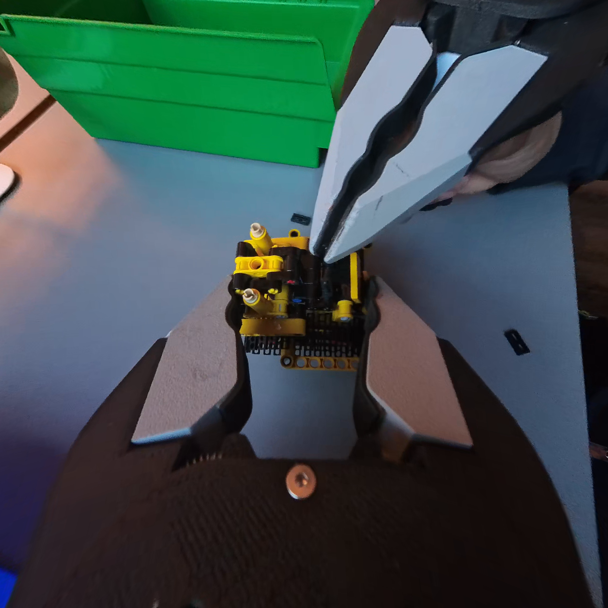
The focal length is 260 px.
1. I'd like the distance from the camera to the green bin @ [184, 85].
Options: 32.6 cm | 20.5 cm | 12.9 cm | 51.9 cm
20.5 cm
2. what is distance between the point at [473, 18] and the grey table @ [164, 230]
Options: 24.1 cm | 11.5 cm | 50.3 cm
24.1 cm
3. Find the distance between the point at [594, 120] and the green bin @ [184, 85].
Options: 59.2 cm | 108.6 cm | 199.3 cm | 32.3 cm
32.3 cm
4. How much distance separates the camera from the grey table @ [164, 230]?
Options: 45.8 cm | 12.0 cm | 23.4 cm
23.4 cm
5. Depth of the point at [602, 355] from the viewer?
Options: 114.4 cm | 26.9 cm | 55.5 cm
26.9 cm
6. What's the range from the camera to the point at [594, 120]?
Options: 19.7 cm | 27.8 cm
19.7 cm
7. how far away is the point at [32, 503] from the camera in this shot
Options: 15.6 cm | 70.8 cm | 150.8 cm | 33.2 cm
15.6 cm
